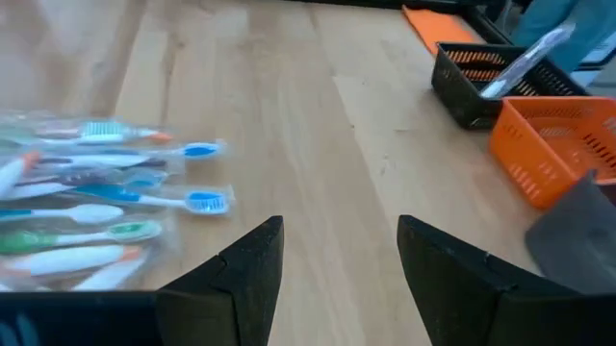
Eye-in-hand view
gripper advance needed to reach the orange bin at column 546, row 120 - 0.25 m
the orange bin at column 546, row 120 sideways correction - right 0.26 m
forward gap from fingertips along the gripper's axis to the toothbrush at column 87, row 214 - 0.09 m
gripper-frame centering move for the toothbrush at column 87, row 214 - left 0.16 m / down 0.04 m
